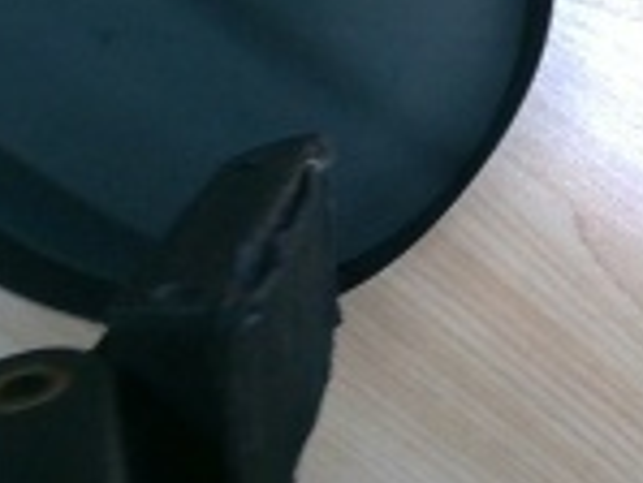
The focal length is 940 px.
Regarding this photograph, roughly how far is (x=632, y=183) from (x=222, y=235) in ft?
0.535

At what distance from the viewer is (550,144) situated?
22.1 cm

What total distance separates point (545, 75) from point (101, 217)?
109 mm

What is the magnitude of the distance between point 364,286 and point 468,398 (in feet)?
0.123

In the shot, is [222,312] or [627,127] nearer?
[222,312]

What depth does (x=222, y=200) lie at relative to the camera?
0.089 metres

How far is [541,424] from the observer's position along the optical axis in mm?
231

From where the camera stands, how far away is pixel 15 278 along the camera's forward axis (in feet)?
0.768

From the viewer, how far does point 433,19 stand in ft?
0.714

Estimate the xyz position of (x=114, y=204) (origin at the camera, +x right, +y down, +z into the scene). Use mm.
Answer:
(-46, -9, 230)

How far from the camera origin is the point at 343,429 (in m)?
0.235

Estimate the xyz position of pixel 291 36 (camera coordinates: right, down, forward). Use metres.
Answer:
(-0.006, -0.048, 0.221)

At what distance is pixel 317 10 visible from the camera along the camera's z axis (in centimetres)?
22.0

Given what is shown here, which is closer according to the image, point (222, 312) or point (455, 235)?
point (222, 312)

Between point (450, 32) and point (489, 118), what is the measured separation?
0.022 meters

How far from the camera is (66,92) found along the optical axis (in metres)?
0.227

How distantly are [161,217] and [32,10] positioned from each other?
5.5cm

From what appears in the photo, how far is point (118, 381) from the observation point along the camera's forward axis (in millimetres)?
72

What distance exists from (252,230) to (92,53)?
15.7cm

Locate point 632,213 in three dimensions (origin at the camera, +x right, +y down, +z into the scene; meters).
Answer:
(0.076, -0.006, 0.222)

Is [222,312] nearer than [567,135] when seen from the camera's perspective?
Yes
